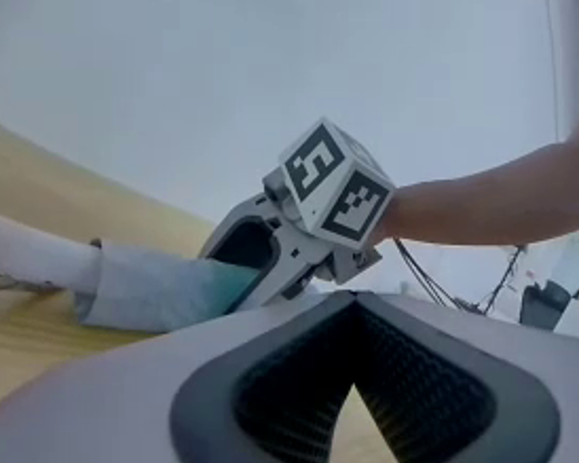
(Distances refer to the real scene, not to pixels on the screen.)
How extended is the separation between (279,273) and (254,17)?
41.3 centimetres

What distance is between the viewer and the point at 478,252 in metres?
1.738

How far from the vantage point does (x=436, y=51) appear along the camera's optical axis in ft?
2.276

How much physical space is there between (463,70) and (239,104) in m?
0.741

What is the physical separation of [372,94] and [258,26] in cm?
32.4

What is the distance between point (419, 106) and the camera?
2.531 feet

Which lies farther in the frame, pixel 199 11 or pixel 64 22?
pixel 199 11

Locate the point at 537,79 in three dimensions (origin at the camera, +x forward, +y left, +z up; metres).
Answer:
(1.199, -1.281, 0.719)

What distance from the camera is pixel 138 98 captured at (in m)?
0.436

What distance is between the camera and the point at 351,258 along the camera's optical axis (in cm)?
28.5

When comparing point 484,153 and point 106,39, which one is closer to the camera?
point 106,39

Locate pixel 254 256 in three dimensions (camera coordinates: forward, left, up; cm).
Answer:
(34.6, 3.6, -2.7)

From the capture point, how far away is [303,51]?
0.517 metres

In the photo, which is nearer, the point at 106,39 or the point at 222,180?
the point at 106,39

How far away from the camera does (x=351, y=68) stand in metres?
0.590

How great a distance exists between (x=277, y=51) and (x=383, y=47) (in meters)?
0.271

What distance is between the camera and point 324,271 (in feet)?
0.922

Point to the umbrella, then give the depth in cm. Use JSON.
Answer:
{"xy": [148, 284], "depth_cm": 25.1}
